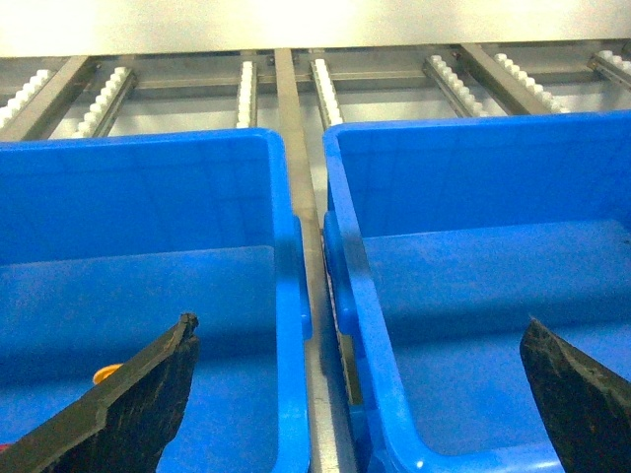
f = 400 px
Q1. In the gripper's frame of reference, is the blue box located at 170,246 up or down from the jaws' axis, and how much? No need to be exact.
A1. It's 7 inches down in the gripper's frame.

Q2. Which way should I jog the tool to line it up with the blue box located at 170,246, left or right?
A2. It's left for the blue box located at 170,246.

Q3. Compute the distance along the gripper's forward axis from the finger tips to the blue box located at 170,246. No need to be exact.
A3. 13 inches.

